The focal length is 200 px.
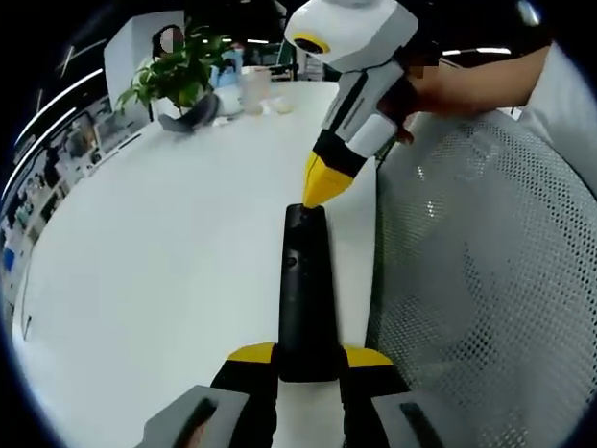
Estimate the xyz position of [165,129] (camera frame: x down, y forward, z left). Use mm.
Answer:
(-248, 393, 339)

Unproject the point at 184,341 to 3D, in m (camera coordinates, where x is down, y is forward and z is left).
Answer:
(0.086, 0.117, 0.089)

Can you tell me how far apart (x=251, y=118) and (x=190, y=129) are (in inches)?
6.30

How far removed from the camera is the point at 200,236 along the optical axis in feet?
0.623

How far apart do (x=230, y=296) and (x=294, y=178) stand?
160 millimetres

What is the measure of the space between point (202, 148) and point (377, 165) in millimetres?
323

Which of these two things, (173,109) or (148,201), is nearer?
(148,201)

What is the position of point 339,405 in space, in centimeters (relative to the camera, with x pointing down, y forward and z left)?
(11.1, 8.6, -2.3)

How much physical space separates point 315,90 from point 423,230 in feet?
2.868

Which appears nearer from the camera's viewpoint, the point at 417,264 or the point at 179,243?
the point at 417,264

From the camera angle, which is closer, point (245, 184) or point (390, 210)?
point (390, 210)

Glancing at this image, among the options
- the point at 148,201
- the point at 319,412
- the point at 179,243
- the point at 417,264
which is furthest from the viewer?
the point at 148,201

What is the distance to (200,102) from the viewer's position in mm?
454

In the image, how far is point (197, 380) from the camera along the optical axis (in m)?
0.097

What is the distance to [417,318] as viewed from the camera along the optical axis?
0.118 meters

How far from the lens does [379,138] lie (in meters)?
0.108

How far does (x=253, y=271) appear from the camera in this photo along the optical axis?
0.159m

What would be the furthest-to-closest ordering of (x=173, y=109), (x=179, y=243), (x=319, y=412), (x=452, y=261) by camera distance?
(x=173, y=109)
(x=179, y=243)
(x=452, y=261)
(x=319, y=412)

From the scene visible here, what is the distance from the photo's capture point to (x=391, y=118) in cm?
10.3

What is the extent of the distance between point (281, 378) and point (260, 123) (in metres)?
0.470

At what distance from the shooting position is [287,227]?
0.559ft

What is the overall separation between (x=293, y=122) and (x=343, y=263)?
0.365m

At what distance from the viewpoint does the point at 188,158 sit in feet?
1.071
